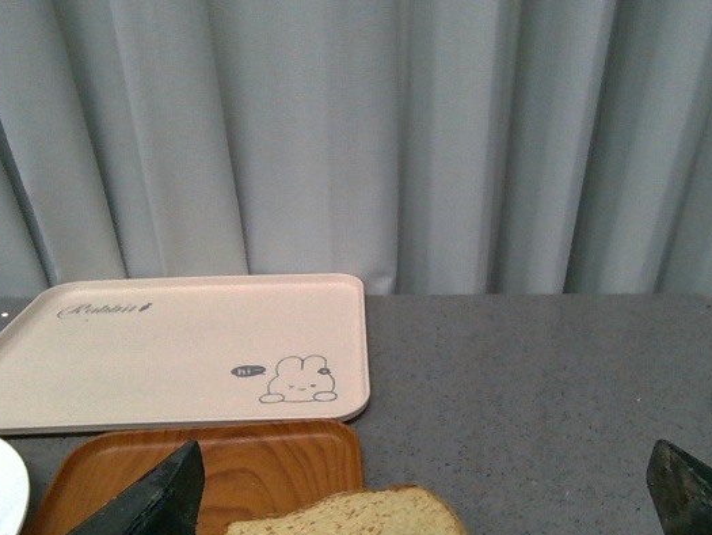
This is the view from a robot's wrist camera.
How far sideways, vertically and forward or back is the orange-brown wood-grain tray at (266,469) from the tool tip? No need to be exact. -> 9 cm to the left, then 22 cm down, then 22 cm forward.
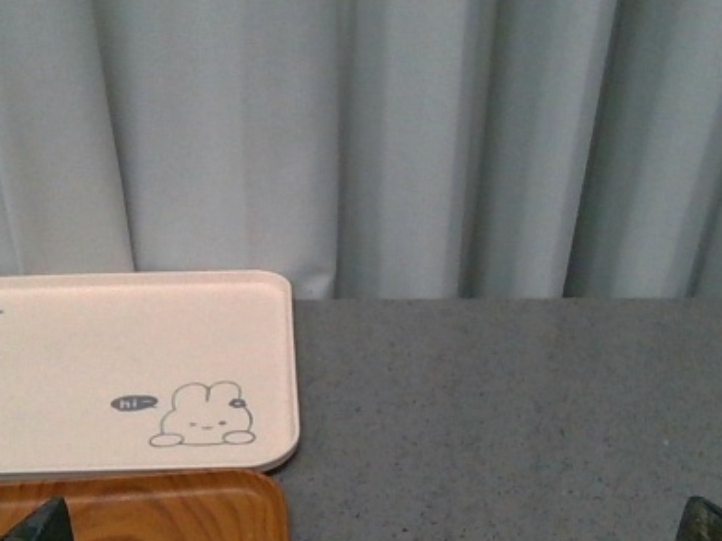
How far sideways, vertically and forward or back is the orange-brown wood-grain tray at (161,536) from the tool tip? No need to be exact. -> 9 cm to the left, then 22 cm down, then 22 cm forward.
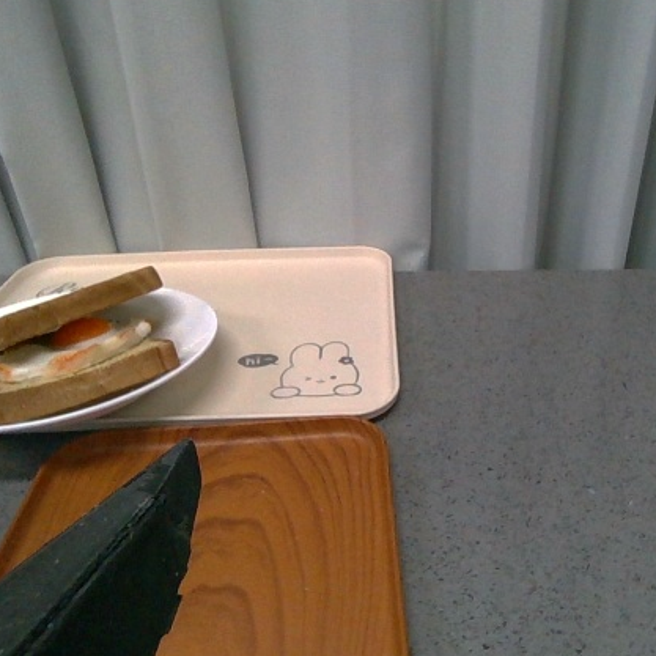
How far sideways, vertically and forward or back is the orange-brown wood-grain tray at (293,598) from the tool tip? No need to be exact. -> 6 cm to the left, then 22 cm down, then 13 cm forward.
